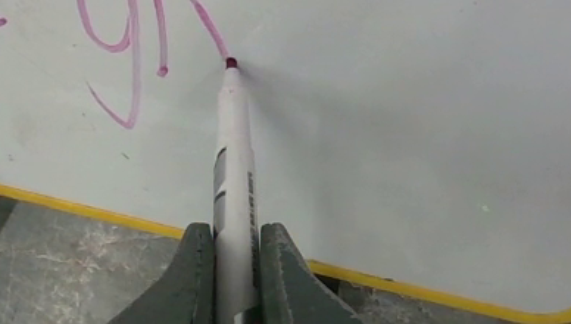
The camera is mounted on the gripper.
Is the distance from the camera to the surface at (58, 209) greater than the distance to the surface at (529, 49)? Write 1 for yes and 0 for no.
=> 1
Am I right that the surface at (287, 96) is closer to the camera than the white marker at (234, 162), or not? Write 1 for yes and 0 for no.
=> 0
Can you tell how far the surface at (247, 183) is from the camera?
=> 146 millimeters
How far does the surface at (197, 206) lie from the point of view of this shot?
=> 231 millimeters
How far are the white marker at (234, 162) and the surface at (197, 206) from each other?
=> 84 millimeters
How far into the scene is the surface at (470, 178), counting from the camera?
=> 200 millimeters
